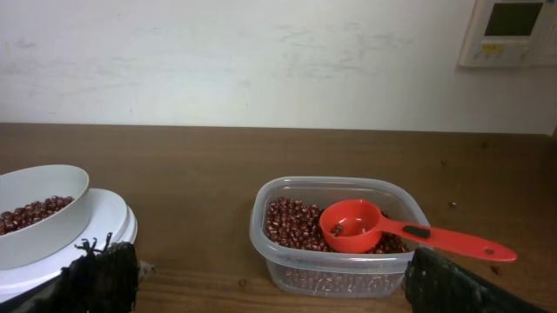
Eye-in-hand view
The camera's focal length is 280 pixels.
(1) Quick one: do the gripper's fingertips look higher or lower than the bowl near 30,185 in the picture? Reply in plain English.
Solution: The gripper's fingertips are lower in the picture.
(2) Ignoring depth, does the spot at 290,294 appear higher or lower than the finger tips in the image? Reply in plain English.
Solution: The spot at 290,294 is lower in the image.
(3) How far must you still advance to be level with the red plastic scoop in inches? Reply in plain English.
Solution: Depth-wise, along the approach, the red plastic scoop lies in front of the fingers by 6.7 in.
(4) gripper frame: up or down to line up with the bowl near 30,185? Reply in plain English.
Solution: To aim directly at the bowl near 30,185, the end effector must shift, in its own frame, down.
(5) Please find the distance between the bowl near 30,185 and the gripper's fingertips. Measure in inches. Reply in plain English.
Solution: The bowl near 30,185 sits 13.9 in from the gripper's fingertips.
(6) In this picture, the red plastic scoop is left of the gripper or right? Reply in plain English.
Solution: The red plastic scoop is positioned to the gripper's right.
